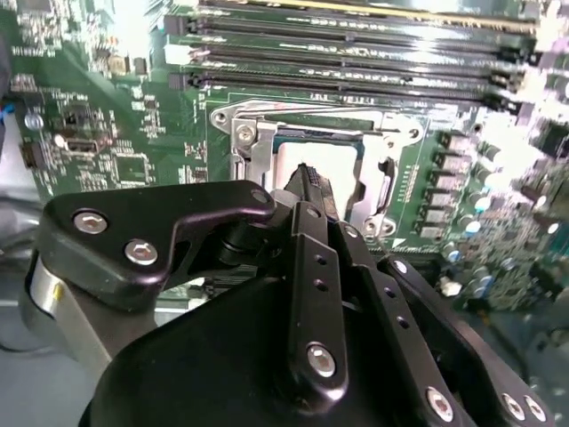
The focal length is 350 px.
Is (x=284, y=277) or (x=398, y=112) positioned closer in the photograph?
(x=284, y=277)

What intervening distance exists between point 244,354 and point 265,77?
124 mm

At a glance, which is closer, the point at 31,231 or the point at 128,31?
the point at 128,31

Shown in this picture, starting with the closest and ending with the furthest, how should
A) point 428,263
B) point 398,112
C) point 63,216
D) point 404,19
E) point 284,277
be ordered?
1. point 63,216
2. point 284,277
3. point 404,19
4. point 398,112
5. point 428,263

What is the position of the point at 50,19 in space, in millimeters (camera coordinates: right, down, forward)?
(-97, -80, 145)

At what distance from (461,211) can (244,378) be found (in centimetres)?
17.5

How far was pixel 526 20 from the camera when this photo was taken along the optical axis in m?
0.147

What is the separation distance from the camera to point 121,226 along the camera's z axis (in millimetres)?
76

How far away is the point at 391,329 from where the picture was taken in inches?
3.21

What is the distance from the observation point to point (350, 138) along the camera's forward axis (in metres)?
0.170

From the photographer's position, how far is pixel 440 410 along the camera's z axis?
65mm

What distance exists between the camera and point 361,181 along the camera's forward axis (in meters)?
0.173

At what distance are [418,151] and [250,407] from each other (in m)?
0.155

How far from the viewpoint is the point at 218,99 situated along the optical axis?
163mm

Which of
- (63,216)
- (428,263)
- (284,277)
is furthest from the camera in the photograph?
(428,263)

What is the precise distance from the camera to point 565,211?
190 millimetres

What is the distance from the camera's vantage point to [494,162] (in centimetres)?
17.4

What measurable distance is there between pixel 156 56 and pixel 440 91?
0.423 feet

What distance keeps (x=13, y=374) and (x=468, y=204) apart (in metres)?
0.255

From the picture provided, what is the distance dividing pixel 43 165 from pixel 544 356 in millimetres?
287

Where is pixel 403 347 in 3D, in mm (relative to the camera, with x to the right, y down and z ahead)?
(26, 30, 77)

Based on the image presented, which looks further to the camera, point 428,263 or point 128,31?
point 428,263

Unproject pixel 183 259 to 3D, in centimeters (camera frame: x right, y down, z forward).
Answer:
(-2.8, 1.4, 9.8)
